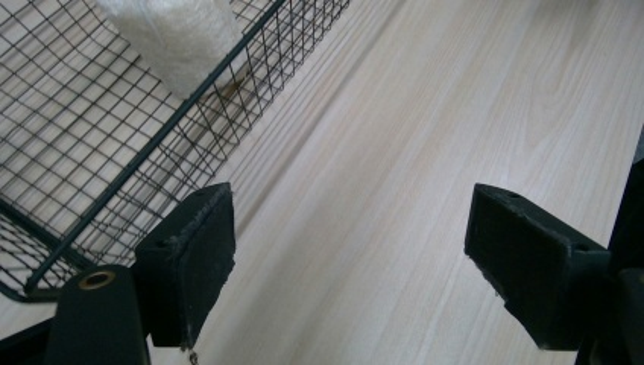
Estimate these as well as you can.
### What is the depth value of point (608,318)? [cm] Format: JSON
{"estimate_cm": 6.1}

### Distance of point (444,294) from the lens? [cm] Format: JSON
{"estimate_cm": 20.1}

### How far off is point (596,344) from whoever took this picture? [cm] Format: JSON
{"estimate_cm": 6.3}

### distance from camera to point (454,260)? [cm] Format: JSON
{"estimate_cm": 20.8}

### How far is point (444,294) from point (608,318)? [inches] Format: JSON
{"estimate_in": 5.8}

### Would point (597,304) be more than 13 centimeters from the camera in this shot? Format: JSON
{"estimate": false}

